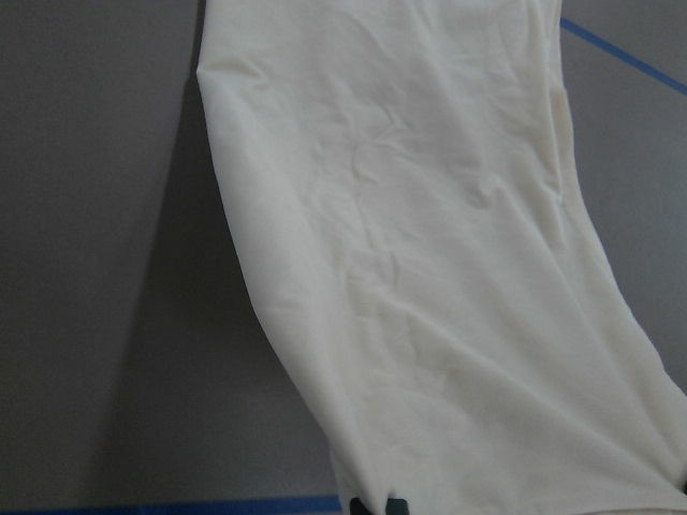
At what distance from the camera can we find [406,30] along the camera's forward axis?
12.63 inches

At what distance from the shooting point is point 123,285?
0.25 metres

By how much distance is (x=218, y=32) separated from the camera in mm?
278

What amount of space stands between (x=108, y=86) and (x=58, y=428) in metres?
0.17

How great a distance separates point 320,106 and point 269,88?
3.0 centimetres

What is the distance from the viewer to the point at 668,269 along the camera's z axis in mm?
463

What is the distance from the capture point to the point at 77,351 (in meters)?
0.24

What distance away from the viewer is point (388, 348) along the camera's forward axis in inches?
10.95

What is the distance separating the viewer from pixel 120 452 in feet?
0.80

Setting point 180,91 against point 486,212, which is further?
point 486,212

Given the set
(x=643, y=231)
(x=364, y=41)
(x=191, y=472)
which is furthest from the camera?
(x=643, y=231)

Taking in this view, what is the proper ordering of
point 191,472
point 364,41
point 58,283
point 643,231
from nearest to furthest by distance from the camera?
point 58,283 → point 191,472 → point 364,41 → point 643,231

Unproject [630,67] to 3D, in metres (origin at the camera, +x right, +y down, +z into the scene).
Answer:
(0.267, -0.180, 0.462)

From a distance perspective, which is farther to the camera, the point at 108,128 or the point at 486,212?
the point at 486,212

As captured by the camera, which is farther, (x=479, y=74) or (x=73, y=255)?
(x=479, y=74)

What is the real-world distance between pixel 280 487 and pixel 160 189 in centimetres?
17.6

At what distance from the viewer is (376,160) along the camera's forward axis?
29.8 cm

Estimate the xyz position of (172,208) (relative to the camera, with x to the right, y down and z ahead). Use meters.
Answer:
(-0.091, -0.027, 0.264)

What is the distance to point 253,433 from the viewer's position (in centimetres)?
27.5

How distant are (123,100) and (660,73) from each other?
490 mm

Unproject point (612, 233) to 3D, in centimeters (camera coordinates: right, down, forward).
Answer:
(23.1, -2.3, 43.0)

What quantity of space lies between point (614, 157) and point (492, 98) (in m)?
0.17
